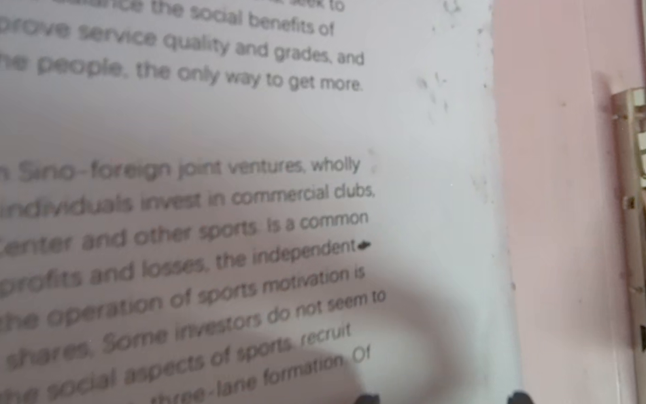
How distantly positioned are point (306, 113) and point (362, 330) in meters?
0.046

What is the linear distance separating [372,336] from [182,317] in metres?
0.038

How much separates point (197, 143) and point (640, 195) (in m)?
0.122

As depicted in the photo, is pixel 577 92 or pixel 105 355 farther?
pixel 577 92

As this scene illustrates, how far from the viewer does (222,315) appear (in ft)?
0.316

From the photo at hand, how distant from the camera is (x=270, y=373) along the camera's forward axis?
9.8 cm

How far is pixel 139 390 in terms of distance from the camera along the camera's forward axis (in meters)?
0.093

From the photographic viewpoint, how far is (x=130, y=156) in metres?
0.093

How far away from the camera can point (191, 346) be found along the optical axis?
0.311ft

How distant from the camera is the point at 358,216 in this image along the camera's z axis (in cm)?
10.3

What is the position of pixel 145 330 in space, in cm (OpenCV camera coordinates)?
(-3.0, 2.1, 9.3)

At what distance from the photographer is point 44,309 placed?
8.9 centimetres

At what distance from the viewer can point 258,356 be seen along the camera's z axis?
0.320 ft

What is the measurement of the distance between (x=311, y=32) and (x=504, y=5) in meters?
0.056

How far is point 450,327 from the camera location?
0.357 ft

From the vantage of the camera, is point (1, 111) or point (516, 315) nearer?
point (1, 111)

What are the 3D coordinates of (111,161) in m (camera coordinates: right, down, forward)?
(-0.035, -0.007, 0.092)

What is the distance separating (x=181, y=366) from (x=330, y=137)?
4.9 cm

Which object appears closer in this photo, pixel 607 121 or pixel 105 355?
pixel 105 355

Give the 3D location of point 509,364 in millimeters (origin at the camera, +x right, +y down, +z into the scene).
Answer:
(49, 39, 113)
